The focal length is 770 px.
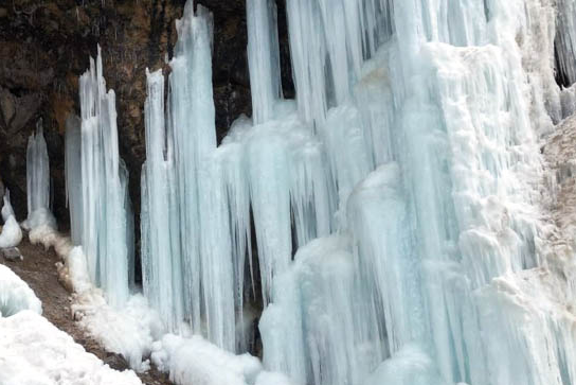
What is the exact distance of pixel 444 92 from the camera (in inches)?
331

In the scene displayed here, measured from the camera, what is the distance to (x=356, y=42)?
35.4 ft

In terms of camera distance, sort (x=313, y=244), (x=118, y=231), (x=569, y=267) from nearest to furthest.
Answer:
(x=569, y=267)
(x=313, y=244)
(x=118, y=231)

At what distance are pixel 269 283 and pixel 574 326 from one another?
4.60 m

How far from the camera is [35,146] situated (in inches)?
573

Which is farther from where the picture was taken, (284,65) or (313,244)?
(284,65)

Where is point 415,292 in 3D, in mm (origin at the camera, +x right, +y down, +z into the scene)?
(1421, 1106, 8719)

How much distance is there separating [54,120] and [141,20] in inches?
112

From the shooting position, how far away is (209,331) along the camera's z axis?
11513 millimetres

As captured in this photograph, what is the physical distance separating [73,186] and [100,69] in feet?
7.47

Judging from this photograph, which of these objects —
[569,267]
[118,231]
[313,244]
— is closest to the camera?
[569,267]

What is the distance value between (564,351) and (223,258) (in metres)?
5.45

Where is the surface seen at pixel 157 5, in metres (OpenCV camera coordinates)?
(-2.15, -3.06, 12.51)

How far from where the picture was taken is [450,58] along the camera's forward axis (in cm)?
852

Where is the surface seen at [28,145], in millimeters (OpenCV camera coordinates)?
(-4962, -889, 14618)

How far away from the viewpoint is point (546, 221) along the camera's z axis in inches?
316

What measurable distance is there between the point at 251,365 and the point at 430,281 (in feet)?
11.6

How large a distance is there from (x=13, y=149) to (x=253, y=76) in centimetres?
559

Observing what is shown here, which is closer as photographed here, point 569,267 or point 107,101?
point 569,267

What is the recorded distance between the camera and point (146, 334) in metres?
11.9

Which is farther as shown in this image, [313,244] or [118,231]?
[118,231]

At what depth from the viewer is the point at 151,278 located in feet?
40.3

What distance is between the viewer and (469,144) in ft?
26.7
